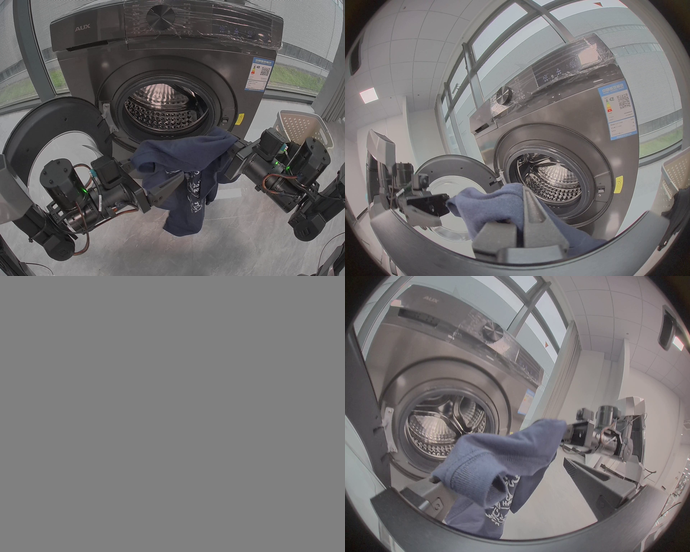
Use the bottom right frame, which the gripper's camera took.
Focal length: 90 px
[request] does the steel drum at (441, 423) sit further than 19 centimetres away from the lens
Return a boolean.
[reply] True
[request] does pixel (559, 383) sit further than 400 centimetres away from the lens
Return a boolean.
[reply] False
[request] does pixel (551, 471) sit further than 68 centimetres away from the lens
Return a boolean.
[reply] True
